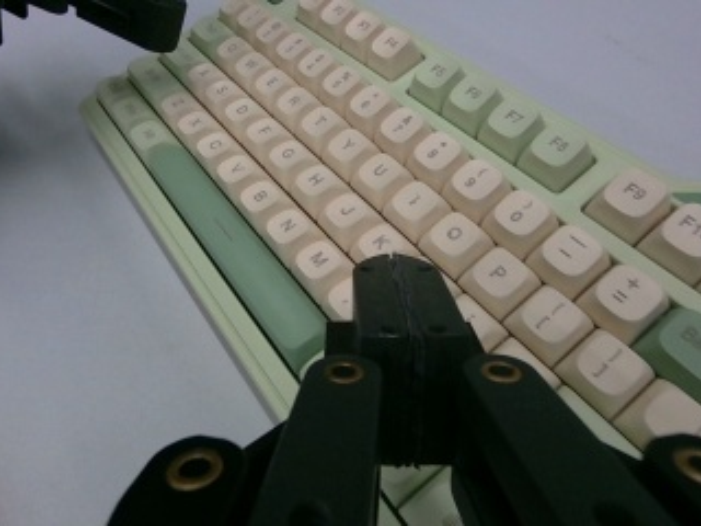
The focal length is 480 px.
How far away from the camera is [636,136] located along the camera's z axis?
0.20m

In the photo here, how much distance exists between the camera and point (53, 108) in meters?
0.28

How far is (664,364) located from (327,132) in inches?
5.30

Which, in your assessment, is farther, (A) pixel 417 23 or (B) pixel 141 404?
(A) pixel 417 23

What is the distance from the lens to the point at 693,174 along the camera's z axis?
185 mm

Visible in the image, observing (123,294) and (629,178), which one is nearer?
(629,178)

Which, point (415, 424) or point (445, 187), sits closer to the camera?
point (415, 424)

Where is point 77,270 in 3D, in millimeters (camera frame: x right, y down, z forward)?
(-121, 3, 210)

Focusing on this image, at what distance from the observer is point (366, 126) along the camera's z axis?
18.5 cm

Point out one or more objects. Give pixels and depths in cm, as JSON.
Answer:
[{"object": "keyboard", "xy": [347, 132], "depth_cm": 18.3}]

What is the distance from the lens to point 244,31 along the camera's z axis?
0.23 meters

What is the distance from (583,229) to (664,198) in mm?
23

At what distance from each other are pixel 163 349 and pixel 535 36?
0.766ft

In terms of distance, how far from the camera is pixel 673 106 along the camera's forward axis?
205 millimetres

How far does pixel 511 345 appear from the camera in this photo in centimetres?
13.2

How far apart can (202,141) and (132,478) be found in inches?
5.08

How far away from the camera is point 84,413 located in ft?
0.57

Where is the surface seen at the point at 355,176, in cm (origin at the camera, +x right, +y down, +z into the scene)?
(0.2, -3.2, 17.4)
